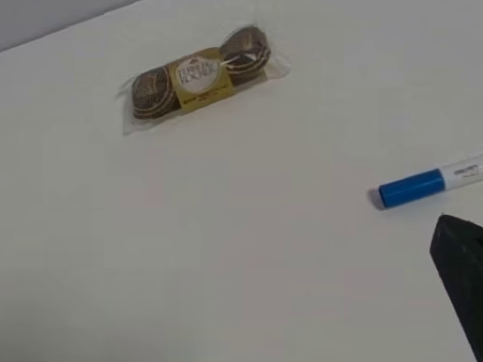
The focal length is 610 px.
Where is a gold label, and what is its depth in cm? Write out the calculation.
Location: (199, 77)
Endpoints: (174, 89), (225, 69)
Apparent size = √((225 − 174)² + (89 − 69)²) = 55 px
True size ≈ 4.1 cm
Depth = focal length × true size / apparent size = 610 × 4.1 / 55 = 45.5 cm
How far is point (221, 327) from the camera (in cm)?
40.2
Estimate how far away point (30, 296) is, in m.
0.463
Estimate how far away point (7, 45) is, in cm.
58.5
